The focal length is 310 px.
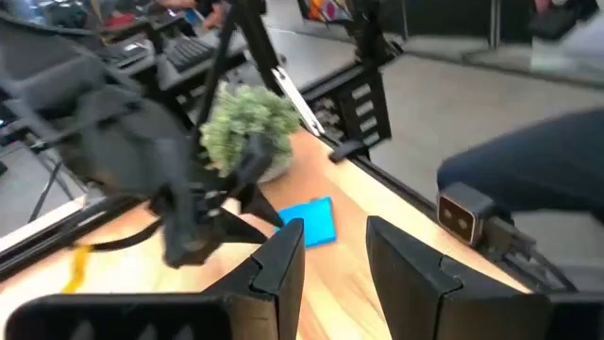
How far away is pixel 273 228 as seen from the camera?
40.6 cm

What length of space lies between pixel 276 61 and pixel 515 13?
7.439ft

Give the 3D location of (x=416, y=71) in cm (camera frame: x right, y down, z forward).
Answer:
(90.1, -81.7, 244.3)

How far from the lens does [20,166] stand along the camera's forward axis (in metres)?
3.697

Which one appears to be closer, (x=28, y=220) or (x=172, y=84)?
(x=172, y=84)

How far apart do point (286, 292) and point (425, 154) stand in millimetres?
1724

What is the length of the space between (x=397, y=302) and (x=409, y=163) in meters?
1.657

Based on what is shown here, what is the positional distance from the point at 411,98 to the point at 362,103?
5.325 ft

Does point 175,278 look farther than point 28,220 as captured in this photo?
No

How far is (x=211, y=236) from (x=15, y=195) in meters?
3.949

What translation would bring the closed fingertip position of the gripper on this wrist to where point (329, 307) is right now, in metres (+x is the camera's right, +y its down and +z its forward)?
(0.015, 0.113, 0.191)

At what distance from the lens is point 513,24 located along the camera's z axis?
2085 mm

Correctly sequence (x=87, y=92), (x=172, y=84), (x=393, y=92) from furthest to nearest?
(x=393, y=92) → (x=172, y=84) → (x=87, y=92)

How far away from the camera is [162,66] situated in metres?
1.095

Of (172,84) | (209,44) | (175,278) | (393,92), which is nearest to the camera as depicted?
(175,278)

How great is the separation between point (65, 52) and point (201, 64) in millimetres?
787

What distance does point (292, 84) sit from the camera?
0.574 meters

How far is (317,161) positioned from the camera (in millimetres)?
494

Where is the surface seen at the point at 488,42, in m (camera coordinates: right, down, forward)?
(1.393, -0.985, 2.290)

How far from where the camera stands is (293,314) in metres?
0.084

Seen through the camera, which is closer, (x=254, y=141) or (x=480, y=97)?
(x=254, y=141)

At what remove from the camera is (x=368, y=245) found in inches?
4.02

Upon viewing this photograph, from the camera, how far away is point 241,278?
6.3cm

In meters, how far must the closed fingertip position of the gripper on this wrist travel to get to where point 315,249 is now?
0.261

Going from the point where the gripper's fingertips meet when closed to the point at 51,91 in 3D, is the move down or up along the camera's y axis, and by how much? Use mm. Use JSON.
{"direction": "up", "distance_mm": 84}

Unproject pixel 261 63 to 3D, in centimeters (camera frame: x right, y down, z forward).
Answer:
(-7.9, -20.3, 56.7)

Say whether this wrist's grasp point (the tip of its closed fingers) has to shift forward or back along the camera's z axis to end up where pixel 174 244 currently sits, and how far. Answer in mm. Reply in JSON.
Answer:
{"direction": "forward", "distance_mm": 151}
